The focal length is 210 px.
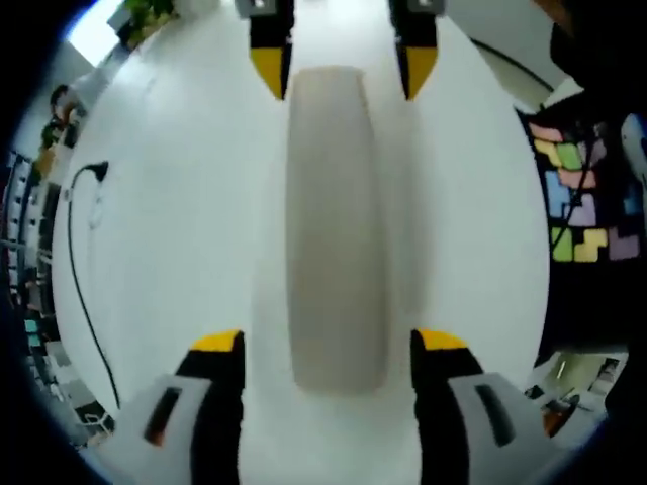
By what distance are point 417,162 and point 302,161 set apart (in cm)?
8.5

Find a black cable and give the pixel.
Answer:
[73,263]

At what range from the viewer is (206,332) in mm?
136

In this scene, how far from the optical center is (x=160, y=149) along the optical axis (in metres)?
0.16

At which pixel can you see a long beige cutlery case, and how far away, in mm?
(337, 222), 139 mm

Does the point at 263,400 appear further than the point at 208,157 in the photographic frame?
No

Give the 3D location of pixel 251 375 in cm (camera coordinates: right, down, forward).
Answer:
(-6.0, 10.3, 12.9)

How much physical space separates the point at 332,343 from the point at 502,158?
21.7 centimetres

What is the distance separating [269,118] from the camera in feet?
0.51

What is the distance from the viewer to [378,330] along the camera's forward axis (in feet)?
0.42

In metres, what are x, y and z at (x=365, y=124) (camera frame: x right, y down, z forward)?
(0.028, -0.091, 0.148)

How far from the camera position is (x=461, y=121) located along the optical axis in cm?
14.5

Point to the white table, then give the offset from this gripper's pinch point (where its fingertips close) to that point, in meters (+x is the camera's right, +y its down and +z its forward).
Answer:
(172, 201), offset (-0.142, -0.085, 0.029)

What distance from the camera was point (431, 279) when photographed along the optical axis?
0.429 feet

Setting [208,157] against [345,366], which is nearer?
[345,366]

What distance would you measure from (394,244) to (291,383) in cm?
12.4

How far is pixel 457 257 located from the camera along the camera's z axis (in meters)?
0.13

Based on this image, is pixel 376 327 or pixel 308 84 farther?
pixel 308 84

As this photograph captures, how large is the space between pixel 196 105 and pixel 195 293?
202 millimetres

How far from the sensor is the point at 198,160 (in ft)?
0.51
